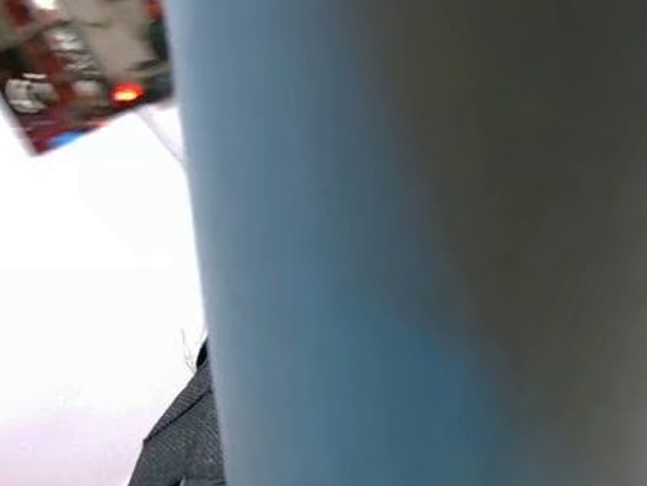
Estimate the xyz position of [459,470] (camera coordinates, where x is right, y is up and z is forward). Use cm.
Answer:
(1.3, -2.2, 5.7)

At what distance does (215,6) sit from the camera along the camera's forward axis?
4.8 centimetres

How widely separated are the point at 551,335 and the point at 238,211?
0.030 m

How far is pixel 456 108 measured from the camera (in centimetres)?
4.3

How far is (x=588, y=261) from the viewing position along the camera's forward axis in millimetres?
46

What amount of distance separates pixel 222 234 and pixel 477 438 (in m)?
0.031

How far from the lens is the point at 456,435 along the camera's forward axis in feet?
0.179

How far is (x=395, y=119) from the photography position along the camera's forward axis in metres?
0.044

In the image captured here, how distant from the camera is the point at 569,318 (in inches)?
1.90

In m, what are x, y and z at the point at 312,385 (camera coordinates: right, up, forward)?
(-0.001, -0.014, 0.056)

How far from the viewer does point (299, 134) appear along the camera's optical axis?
0.156ft

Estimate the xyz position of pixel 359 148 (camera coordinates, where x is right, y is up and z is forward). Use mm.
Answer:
(3, 7, 46)

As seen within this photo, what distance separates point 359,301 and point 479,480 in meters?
0.023

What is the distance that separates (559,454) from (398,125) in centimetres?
3.5

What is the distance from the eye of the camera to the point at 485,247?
47mm

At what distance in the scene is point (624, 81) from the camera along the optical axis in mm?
42

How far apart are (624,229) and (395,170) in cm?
1.9
